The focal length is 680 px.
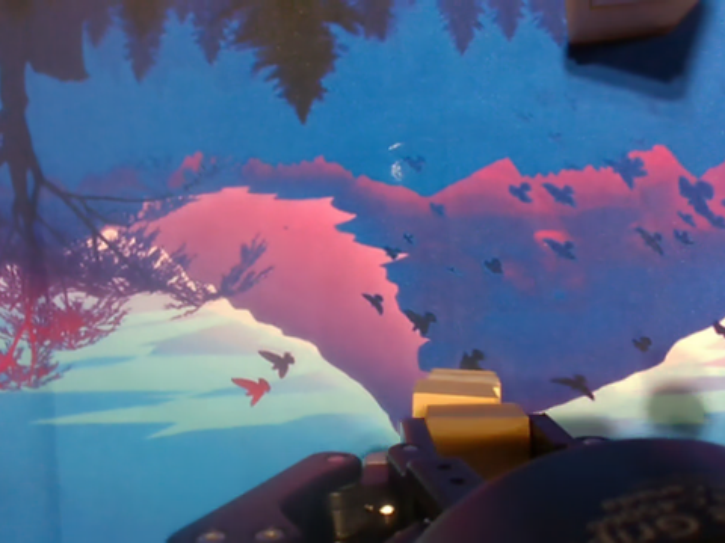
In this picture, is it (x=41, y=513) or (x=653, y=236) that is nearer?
(x=653, y=236)

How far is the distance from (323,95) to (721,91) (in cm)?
20.0

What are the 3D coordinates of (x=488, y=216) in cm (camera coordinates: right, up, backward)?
(6.5, 2.8, -35.2)

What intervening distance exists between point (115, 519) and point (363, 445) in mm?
140

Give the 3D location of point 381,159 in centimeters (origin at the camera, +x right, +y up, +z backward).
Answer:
(1.0, 5.9, -35.6)

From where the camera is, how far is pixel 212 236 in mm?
363

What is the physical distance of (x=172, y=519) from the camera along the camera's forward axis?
1.200 ft

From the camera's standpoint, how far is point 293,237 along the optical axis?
0.360 m

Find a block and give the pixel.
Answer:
[468, 423]

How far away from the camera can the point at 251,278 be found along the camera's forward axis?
1.187ft

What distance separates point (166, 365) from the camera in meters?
0.365

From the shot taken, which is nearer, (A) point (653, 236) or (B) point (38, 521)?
(A) point (653, 236)

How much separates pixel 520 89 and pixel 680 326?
0.144m

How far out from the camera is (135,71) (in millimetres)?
367

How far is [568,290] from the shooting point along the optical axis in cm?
34.9

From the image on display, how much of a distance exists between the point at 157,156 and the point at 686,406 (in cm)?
30.2

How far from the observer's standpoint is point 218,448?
363 millimetres
